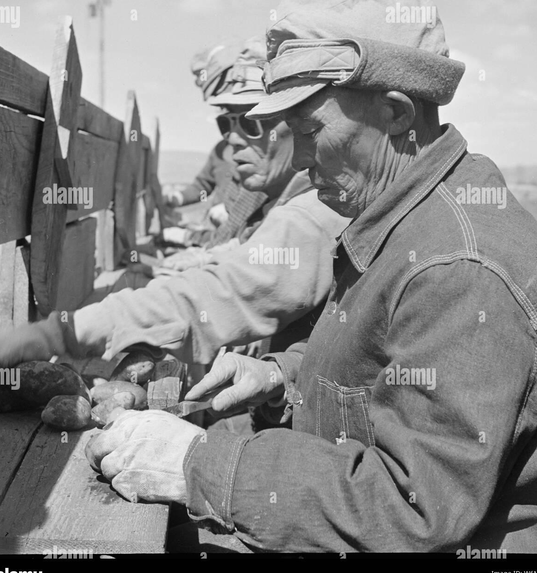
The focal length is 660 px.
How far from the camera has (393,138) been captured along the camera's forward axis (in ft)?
5.51

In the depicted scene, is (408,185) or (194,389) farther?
(194,389)

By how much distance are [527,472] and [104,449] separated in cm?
98

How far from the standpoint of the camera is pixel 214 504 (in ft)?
4.73

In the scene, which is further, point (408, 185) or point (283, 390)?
point (283, 390)

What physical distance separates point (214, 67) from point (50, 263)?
2.51 m

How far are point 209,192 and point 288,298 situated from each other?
7238 mm

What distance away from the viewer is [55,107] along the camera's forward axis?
2.73 meters

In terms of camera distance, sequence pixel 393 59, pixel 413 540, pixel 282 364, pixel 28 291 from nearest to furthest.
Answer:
pixel 413 540, pixel 393 59, pixel 282 364, pixel 28 291

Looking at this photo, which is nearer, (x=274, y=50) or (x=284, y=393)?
(x=274, y=50)

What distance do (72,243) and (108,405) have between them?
58.4 inches

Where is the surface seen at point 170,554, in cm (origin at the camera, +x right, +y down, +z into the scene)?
(-23, 62, 153)

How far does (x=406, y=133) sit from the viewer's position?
5.51 feet

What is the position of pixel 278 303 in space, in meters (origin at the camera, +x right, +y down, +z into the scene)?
(0.04, 0.07, 2.61)

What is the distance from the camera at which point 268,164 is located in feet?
11.3

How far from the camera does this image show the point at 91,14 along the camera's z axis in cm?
709

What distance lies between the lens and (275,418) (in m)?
2.48

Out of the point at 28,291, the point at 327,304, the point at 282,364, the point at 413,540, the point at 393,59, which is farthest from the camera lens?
the point at 28,291

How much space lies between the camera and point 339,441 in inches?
67.1

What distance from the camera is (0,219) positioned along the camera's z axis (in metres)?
2.30

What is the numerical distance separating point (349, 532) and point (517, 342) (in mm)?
503

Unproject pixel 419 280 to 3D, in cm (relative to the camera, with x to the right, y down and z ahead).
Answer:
(31, -1, 137)

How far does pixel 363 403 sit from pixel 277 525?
0.38m
